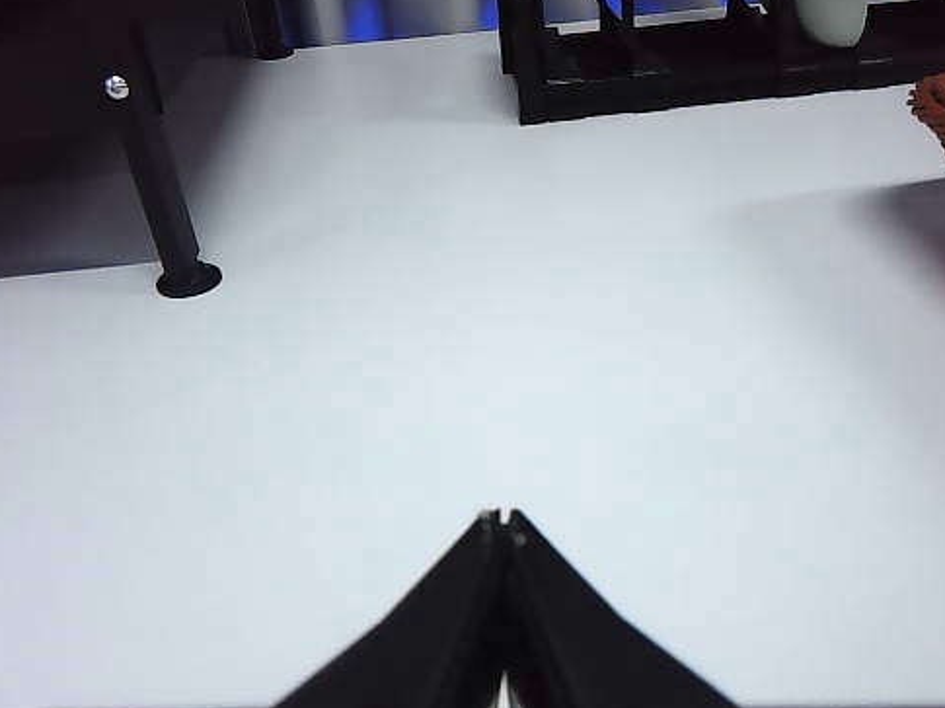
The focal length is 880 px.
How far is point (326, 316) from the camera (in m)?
0.373
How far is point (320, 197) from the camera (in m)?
0.474
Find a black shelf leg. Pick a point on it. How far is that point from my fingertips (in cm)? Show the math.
Where the fingertips would meet: pixel (501, 540), depth ≈ 13.3 cm
Black shelf leg: pixel (186, 277), depth ≈ 39.2 cm
Forward = object depth - fingertip depth = 39.2 - 13.3 = 25.9 cm
Right of the fingertips ≈ -13.9 cm
Down from the fingertips ≈ -6.4 cm
Straight-line distance = √(forward² + right² + down²) = √(25.9² + (-13.9)² + (-6.4)²) = 30.1 cm
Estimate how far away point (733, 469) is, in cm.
28.4
